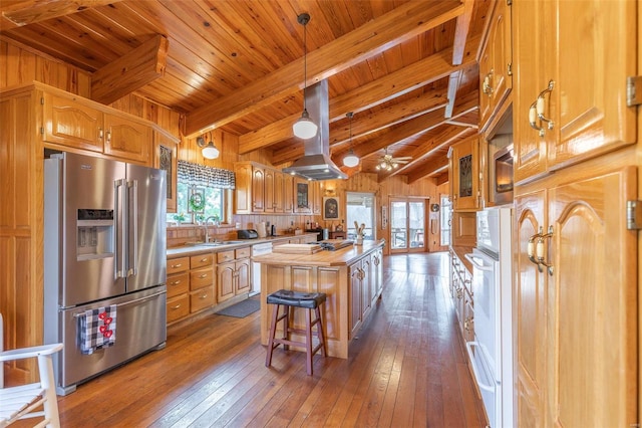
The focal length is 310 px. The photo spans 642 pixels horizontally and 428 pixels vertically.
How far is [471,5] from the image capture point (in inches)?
98.2

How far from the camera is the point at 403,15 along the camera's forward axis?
9.16 ft

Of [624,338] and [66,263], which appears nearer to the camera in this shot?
[624,338]

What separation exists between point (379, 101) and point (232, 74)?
1.93 meters

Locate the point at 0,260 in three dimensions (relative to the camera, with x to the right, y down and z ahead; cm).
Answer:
(-242, 35, 236)

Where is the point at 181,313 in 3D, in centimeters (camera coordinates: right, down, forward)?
(-159, 113, 355)

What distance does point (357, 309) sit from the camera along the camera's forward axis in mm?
3174

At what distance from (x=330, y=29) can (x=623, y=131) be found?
2934mm

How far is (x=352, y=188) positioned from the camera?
30.9ft

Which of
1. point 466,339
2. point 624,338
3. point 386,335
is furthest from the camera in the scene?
point 386,335

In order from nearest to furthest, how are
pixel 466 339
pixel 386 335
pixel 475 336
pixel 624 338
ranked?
1. pixel 624 338
2. pixel 475 336
3. pixel 466 339
4. pixel 386 335

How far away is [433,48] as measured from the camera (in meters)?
3.65

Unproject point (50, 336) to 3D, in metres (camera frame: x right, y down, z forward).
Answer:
(-1.92, 0.87, 2.23)

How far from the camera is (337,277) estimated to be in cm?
287

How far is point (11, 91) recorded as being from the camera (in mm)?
2268

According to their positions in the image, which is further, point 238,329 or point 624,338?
point 238,329

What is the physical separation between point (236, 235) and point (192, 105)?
2.24 meters

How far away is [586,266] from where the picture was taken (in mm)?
681

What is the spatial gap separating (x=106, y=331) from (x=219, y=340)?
1.09 meters

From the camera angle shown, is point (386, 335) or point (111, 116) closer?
point (111, 116)

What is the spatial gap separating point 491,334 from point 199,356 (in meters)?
2.46

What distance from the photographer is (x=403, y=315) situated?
399 centimetres

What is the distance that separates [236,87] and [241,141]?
1727 millimetres
